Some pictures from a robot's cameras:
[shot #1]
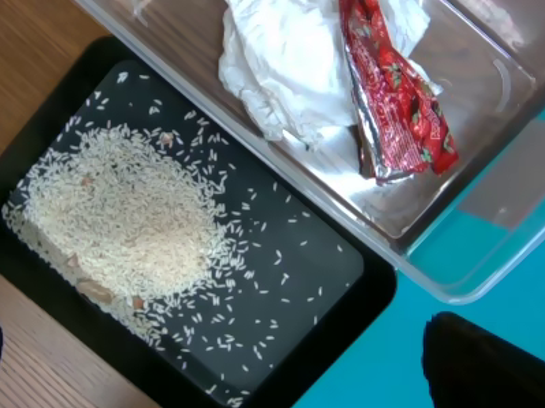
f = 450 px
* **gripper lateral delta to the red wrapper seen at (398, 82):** 118 millimeters right
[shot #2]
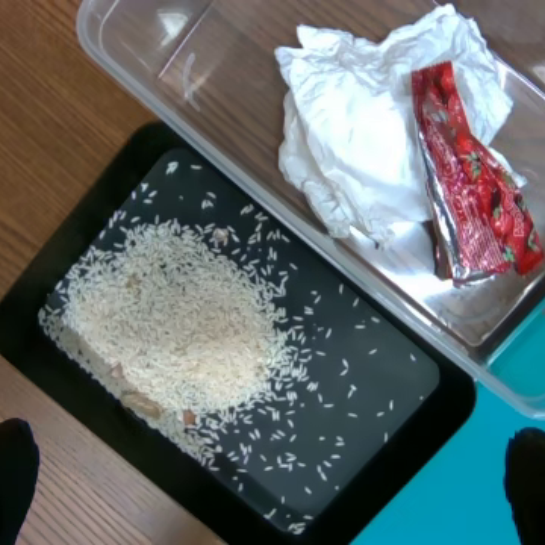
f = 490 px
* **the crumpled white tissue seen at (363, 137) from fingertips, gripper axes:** 55 millimeters right / 15 millimeters up / 235 millimeters forward
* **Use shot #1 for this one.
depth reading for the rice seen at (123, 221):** 347 millimeters
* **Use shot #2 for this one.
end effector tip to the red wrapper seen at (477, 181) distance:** 240 millimeters
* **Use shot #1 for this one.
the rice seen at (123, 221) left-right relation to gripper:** Left
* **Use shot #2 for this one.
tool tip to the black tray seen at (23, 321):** 303 millimeters
